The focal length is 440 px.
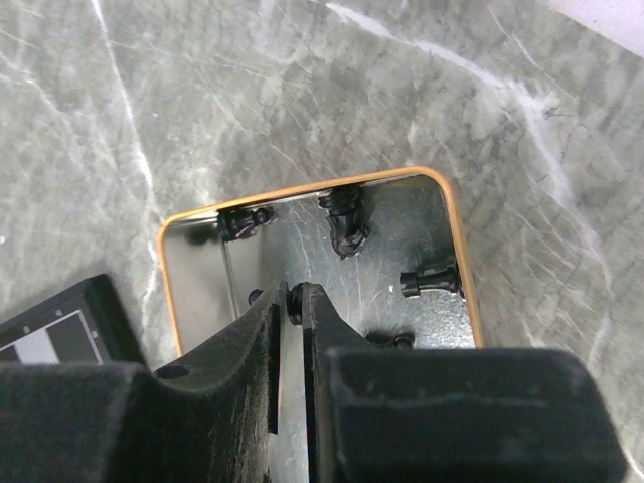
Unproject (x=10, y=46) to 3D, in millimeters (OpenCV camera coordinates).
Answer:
(-190, -118, 258)

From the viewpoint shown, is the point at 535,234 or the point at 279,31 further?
the point at 279,31

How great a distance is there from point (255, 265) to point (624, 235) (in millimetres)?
156

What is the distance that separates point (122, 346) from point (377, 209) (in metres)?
0.163

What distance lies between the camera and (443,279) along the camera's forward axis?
0.586ft

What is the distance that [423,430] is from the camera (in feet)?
0.103

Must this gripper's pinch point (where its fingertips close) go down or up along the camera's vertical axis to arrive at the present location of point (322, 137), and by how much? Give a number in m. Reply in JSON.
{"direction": "up", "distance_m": 0.065}

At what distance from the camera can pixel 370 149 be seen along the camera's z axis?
0.630ft

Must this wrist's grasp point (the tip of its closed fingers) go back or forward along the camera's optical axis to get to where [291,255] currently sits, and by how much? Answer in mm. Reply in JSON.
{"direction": "forward", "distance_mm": 60}

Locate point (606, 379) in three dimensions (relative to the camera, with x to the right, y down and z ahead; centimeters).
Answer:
(11.1, 5.4, 17.2)

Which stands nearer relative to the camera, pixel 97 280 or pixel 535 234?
pixel 535 234

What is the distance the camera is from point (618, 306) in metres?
0.167

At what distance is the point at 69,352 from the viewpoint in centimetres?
25.0

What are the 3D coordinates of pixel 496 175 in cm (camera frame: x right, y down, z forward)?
(7.0, -2.7, 17.6)

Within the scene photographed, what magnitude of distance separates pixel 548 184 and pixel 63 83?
25.9cm

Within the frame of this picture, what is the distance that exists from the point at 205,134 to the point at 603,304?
191 millimetres

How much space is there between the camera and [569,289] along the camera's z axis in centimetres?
17.2

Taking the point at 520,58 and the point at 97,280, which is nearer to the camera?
the point at 520,58

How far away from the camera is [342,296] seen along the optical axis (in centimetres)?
20.4

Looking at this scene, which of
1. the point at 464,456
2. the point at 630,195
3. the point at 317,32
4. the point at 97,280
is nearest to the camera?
the point at 464,456

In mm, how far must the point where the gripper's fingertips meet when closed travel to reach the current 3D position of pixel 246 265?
75

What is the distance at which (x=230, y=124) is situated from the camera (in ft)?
0.701

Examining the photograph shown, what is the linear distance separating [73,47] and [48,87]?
3.0 cm

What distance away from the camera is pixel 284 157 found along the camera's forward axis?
20.6 cm

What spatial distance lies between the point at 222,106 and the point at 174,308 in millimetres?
102

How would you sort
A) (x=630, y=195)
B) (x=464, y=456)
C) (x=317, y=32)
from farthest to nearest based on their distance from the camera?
(x=317, y=32) > (x=630, y=195) > (x=464, y=456)

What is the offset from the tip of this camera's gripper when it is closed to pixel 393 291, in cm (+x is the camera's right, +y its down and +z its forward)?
(4.1, 0.4, 4.6)
